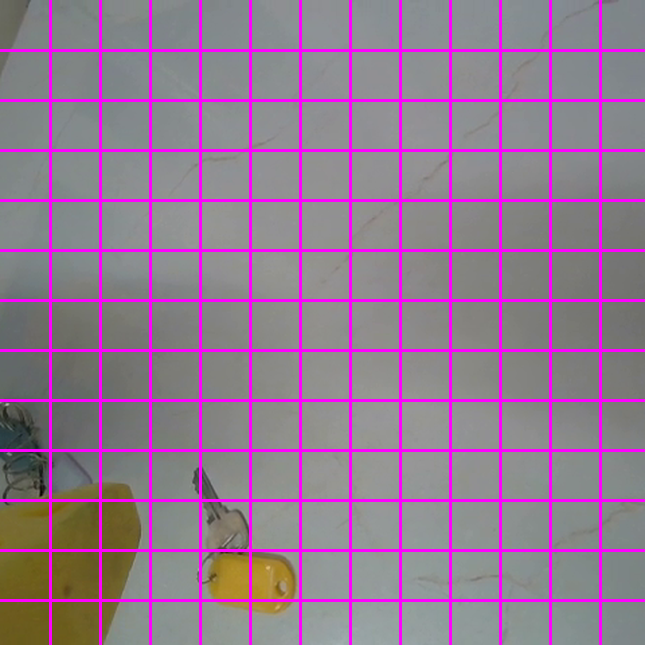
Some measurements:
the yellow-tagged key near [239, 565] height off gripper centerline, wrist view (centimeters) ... down by 14
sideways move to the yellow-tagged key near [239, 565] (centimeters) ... left by 7
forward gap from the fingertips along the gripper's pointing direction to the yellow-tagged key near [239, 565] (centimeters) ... 10
